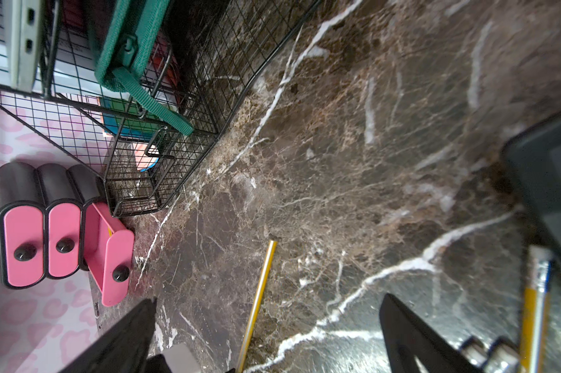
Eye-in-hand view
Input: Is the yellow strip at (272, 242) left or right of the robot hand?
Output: right
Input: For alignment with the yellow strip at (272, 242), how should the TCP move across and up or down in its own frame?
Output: 11 millimetres to the right and 50 millimetres down
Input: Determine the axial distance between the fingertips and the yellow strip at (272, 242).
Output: 106 millimetres
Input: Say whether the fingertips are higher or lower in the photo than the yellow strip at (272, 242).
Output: lower
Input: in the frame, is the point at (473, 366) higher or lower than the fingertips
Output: lower
